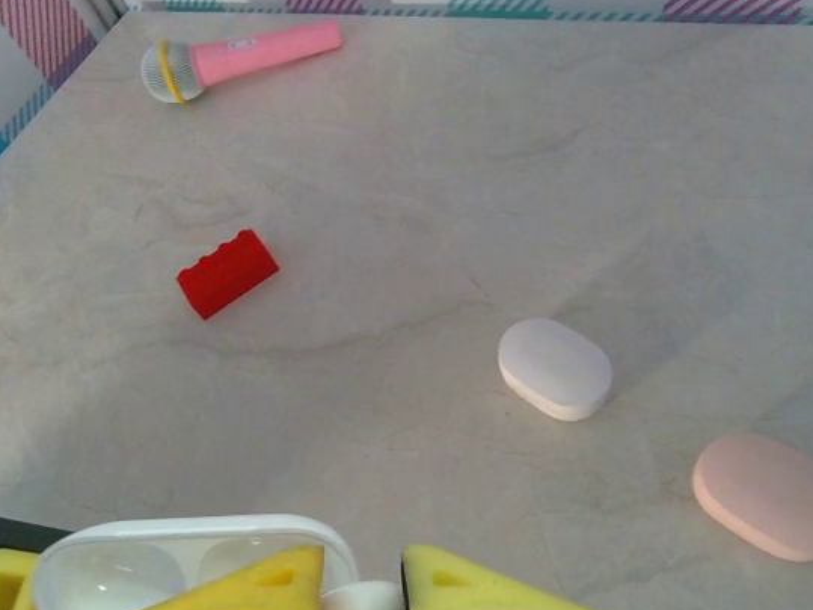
Cropping away the upper part of the picture bit by bit, which of the pink toy microphone located at (240, 58) or the red brick located at (227, 272) is the last to remain?
=> The red brick
If I poke the pink toy microphone located at (240, 58) on its right side, will it slide toward the centre of the photo?
=> No
